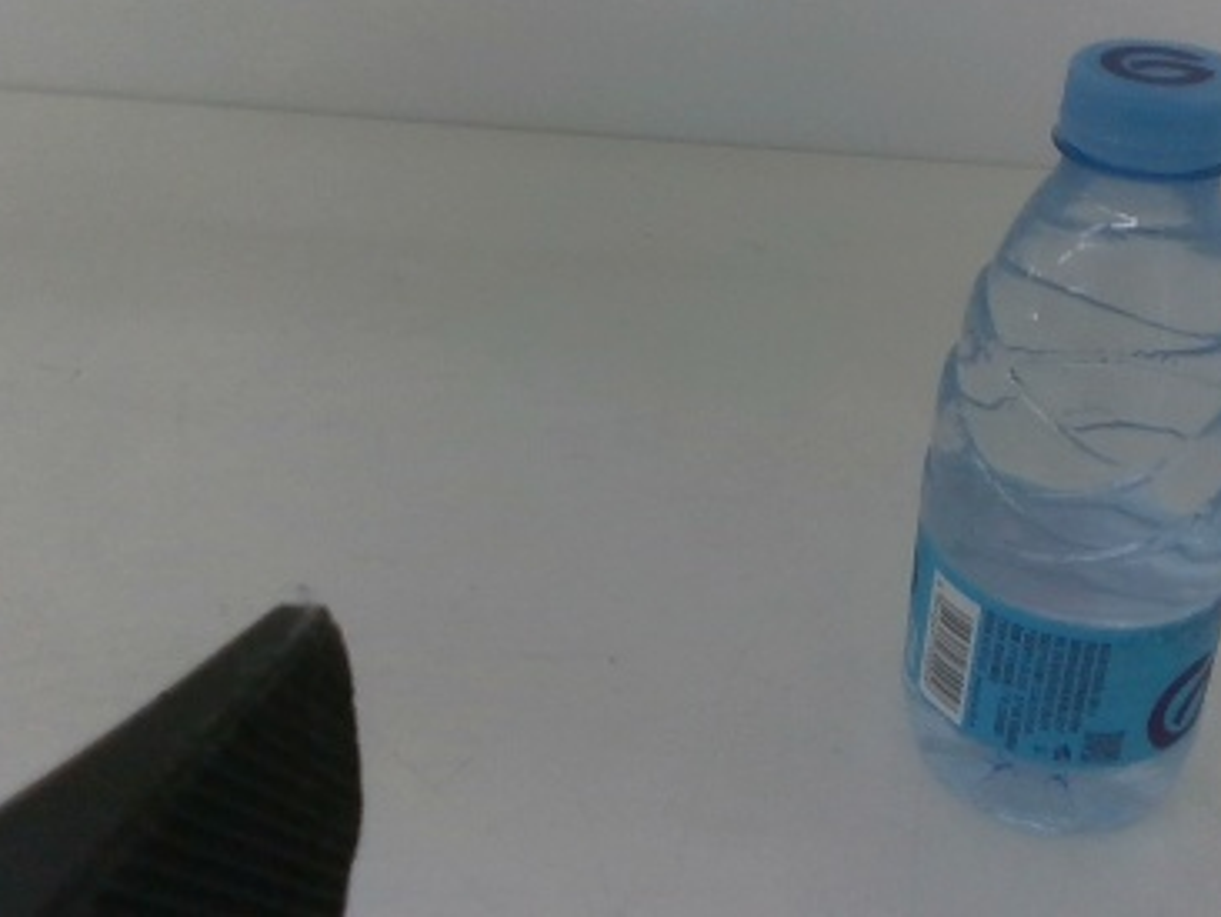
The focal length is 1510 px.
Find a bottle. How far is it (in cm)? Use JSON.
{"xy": [1089, 468], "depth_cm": 26.8}
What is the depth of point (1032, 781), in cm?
30.2
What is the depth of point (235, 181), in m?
0.57
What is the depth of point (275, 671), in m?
0.10
